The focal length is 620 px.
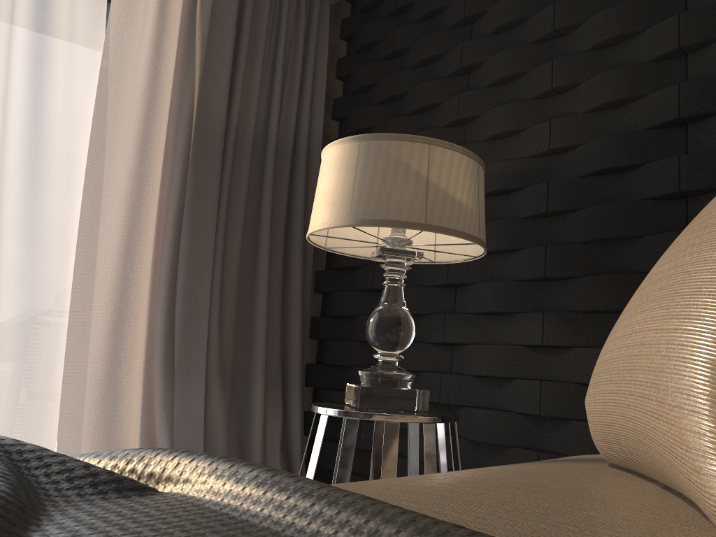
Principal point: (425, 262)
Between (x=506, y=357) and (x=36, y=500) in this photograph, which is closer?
(x=36, y=500)

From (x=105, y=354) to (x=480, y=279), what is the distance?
50.1 inches

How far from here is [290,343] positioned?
8.42 ft

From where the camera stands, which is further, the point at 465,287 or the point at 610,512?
the point at 465,287

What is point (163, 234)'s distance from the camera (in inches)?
85.9

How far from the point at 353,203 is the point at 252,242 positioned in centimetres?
129

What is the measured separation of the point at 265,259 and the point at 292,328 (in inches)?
12.5

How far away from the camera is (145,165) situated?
217cm

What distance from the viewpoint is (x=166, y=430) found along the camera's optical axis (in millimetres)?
2041

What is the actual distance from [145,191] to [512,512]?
2072 millimetres

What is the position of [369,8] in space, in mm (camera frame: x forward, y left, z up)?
(2779, 252, 1149)

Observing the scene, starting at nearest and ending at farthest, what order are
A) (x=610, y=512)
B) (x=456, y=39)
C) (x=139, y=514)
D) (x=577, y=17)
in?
(x=139, y=514) → (x=610, y=512) → (x=577, y=17) → (x=456, y=39)

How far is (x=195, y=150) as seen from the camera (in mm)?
2367

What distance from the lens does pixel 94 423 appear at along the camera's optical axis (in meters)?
2.02

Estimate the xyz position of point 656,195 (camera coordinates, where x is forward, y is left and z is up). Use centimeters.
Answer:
(162, -61, 18)

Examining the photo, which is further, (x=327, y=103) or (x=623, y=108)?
(x=327, y=103)

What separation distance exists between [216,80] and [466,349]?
1452 mm

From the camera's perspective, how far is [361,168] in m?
1.42

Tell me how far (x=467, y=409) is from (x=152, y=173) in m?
1.36

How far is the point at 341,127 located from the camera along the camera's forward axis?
110 inches

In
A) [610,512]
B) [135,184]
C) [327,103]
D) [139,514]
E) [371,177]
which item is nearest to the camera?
[139,514]

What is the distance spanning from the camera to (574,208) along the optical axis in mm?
1801

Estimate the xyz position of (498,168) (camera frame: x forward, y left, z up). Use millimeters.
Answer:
(2016, -238, 307)
